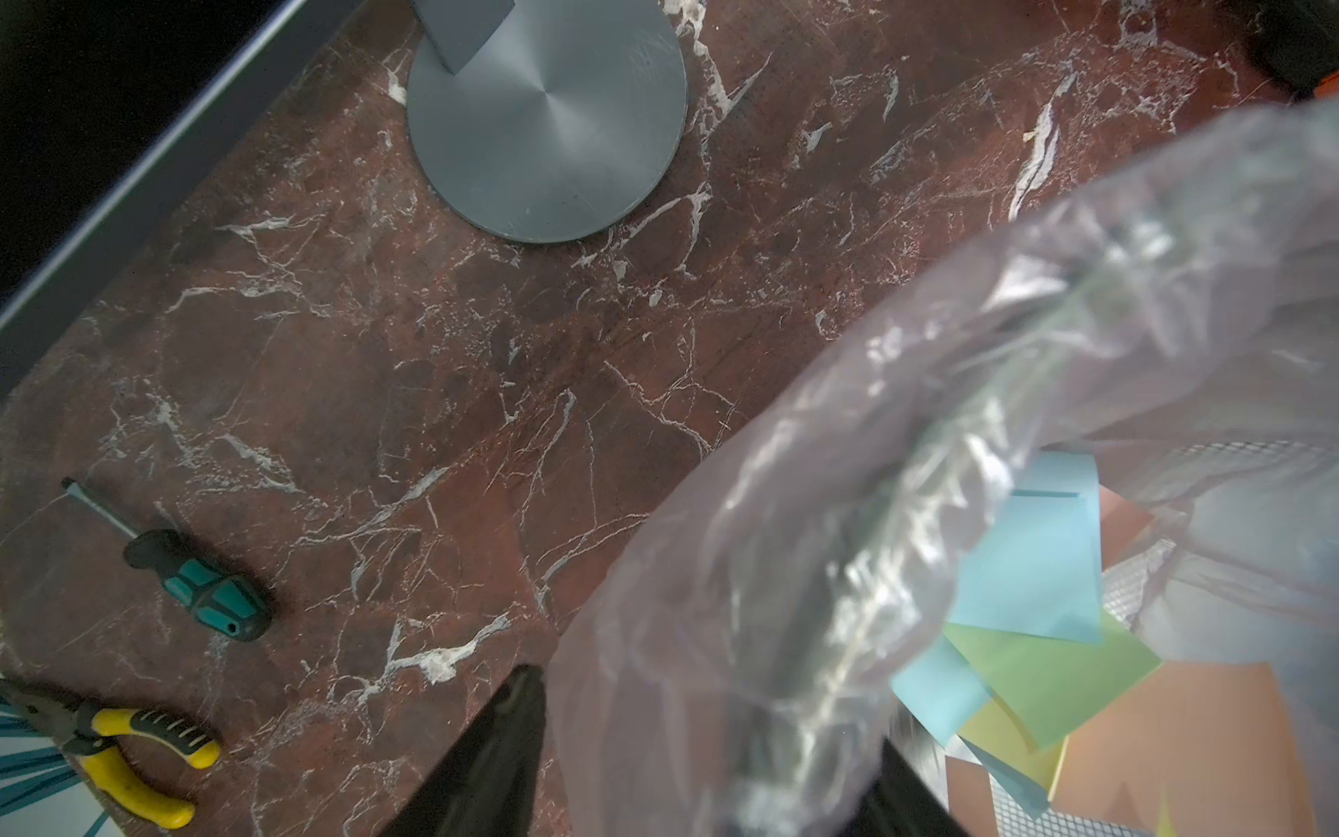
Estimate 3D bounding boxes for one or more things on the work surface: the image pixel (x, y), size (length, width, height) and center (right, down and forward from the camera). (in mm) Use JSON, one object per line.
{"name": "teal black screwdriver", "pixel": [229, 605], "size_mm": [158, 29, 30], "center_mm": [-330, 87, 312]}

